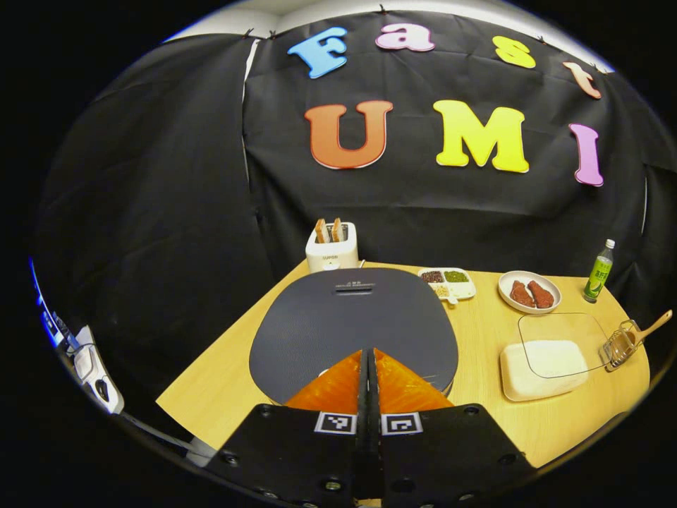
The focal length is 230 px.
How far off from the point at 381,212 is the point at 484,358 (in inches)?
22.64

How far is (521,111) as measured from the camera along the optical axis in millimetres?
399

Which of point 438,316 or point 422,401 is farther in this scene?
point 438,316

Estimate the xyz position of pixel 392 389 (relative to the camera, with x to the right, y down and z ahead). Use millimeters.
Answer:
(23, 76, 90)

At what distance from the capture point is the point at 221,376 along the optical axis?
31.8 centimetres

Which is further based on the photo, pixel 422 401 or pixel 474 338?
pixel 474 338

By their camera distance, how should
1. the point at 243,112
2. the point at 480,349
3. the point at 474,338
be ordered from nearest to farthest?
1. the point at 480,349
2. the point at 474,338
3. the point at 243,112

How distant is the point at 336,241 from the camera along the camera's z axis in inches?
21.52

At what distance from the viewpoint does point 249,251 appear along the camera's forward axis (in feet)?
2.855

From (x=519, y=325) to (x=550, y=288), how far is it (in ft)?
0.683

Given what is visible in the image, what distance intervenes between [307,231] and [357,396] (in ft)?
2.605

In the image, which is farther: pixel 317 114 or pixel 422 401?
pixel 317 114

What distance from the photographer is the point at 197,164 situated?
61.7cm

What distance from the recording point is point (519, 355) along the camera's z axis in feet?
0.798

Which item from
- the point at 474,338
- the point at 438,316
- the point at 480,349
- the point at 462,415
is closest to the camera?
the point at 462,415

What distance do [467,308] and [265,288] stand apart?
2.647 ft

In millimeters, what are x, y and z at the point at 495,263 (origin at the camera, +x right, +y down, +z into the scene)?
(559, 38, 665)

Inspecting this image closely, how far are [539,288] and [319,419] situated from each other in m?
0.649

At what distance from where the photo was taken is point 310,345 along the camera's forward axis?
201 millimetres

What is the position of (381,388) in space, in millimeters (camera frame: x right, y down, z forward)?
(18, 76, 92)

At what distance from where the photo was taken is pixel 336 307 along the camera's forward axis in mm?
246

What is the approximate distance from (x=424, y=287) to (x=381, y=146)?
1.894 feet

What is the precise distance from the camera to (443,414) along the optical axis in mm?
56
